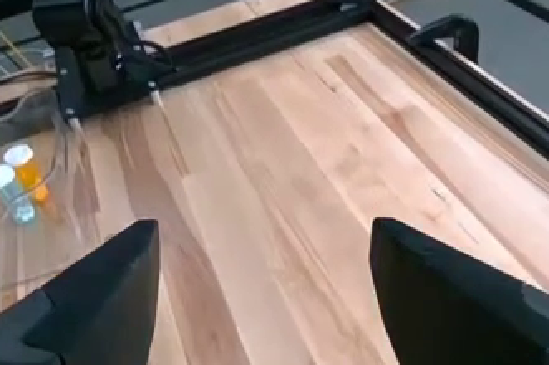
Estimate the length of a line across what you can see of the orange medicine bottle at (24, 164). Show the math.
Actual size: about 6.7 cm
Edge pixels: (12, 146), (47, 198)
Size in pixels = sqrt((47 - 12)^2 + (198 - 146)^2) = 63 px
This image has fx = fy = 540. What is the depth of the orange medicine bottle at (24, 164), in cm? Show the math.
Distance from the camera = focal length * actual size / size in pixels = 540 * 6.7 / 63 = 57.4 cm
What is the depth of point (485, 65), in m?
2.043
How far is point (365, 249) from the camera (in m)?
0.456
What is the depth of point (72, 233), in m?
0.537
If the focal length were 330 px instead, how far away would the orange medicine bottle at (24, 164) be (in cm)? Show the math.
Distance from the camera = focal length * actual size / size in pixels = 330 * 6.7 / 63 = 35.1 cm
